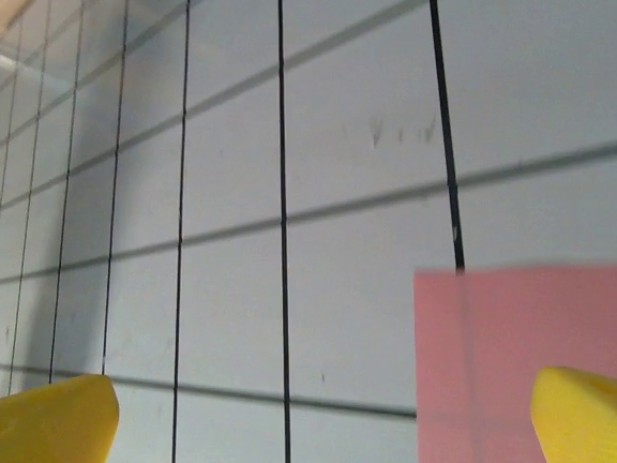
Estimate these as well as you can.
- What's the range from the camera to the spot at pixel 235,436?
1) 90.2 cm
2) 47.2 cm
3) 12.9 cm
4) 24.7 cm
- 4) 24.7 cm
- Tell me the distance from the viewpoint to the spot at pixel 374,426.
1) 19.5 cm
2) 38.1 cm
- 1) 19.5 cm
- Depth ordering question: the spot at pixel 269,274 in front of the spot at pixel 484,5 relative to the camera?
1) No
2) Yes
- 1) No
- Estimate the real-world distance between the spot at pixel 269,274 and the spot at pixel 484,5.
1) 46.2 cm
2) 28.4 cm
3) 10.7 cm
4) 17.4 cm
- 4) 17.4 cm
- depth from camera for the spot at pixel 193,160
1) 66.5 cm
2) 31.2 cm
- 2) 31.2 cm
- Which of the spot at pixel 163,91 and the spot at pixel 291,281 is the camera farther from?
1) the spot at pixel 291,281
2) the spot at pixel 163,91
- 2) the spot at pixel 163,91
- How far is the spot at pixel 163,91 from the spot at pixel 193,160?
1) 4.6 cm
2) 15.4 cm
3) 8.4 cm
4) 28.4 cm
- 3) 8.4 cm
